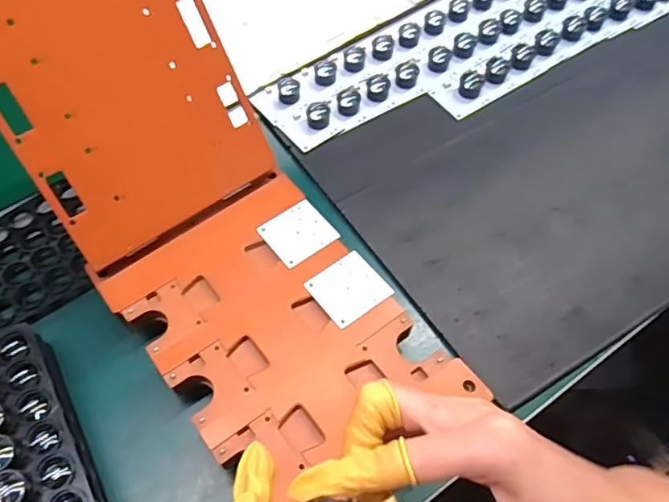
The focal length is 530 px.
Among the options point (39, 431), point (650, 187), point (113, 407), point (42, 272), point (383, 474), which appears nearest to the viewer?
point (383, 474)

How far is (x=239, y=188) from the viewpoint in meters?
0.413

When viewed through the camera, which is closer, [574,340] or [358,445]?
[358,445]

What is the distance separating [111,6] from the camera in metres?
0.345

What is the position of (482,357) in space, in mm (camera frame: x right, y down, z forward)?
(105, 77, 389)

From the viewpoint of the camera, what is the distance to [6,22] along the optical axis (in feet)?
1.027

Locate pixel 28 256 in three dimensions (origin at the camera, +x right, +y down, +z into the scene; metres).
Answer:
(-0.247, 0.005, 0.408)

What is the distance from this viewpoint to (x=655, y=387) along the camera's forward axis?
911 millimetres

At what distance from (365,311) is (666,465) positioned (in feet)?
2.552

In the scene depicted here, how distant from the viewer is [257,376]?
34.4 cm

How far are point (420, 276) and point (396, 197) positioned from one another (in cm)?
7.7

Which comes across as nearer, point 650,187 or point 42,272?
point 42,272

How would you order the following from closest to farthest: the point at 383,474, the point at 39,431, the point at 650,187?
the point at 383,474 → the point at 39,431 → the point at 650,187

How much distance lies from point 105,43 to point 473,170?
12.21 inches

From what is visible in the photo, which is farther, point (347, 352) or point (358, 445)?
point (347, 352)

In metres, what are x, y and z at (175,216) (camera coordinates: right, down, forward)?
(-0.119, -0.025, 0.389)

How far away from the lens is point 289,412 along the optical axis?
33.2 centimetres

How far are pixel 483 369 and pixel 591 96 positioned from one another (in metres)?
0.302

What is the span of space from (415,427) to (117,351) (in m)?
0.250

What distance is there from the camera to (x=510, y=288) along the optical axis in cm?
42.1

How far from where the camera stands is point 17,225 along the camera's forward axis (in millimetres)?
428

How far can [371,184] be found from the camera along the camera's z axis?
469 mm

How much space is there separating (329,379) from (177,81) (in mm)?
232
